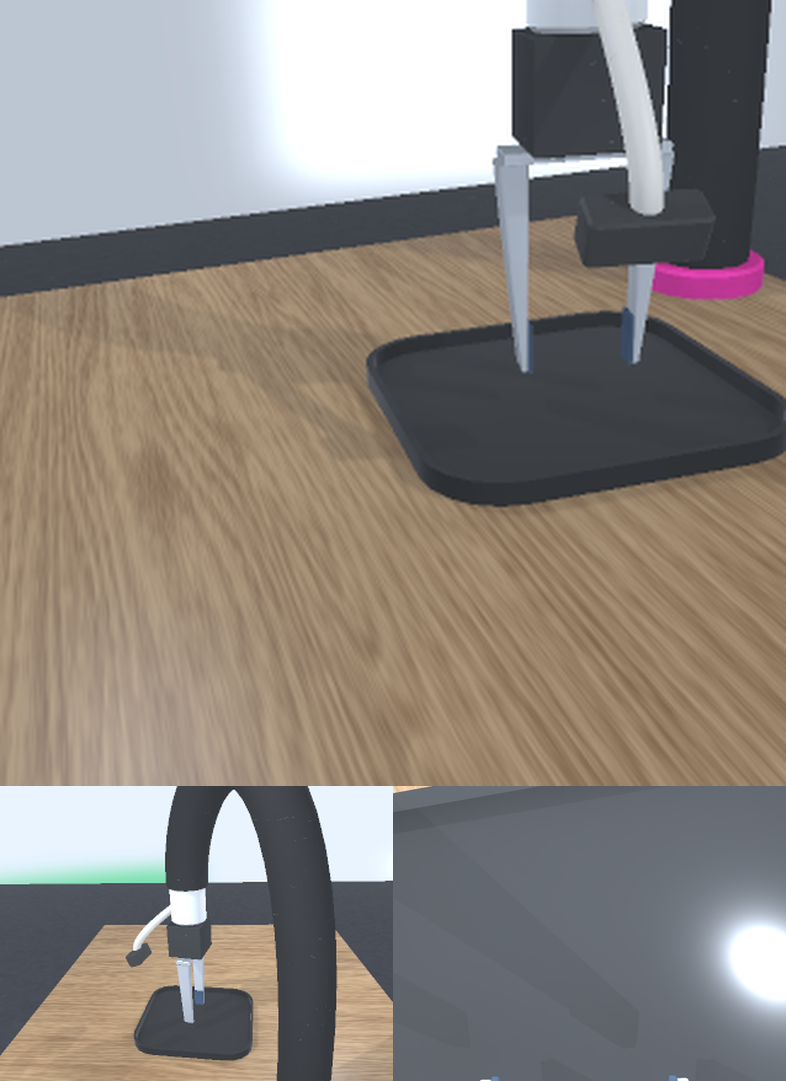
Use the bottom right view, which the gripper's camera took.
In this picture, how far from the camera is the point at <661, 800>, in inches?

The point at <661, 800> sits about 4.2 inches away.

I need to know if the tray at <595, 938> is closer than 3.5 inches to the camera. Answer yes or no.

no

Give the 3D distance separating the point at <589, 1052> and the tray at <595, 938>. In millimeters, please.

Just about 49 millimeters.

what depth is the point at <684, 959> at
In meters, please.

The depth is 0.127 meters.

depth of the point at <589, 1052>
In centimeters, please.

Depth: 14.3 centimeters.

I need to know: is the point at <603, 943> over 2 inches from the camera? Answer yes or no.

yes

